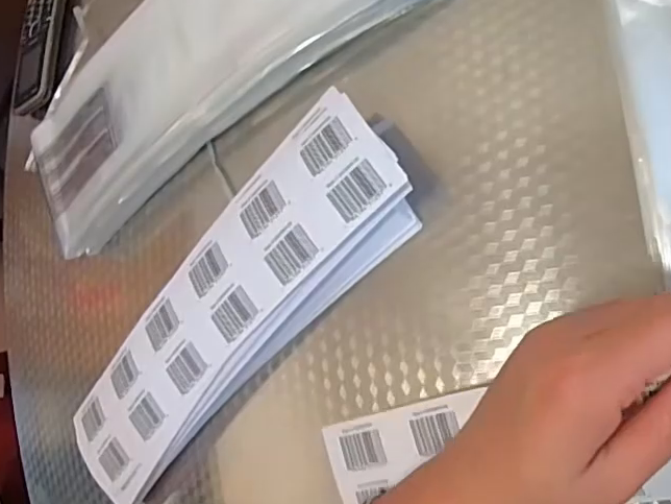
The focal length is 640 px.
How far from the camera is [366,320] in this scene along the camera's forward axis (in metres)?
1.100

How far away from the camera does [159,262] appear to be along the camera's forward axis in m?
0.409

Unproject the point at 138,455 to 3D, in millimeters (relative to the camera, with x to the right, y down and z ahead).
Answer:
(-125, 112, 366)

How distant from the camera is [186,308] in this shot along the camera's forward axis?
34.6 centimetres

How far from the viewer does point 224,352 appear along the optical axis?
0.334 meters

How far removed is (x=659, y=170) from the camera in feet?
0.830

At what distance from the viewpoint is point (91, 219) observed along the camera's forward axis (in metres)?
0.398

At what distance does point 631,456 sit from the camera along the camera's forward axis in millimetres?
177

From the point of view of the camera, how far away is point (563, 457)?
177 millimetres

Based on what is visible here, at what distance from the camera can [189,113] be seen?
0.359m
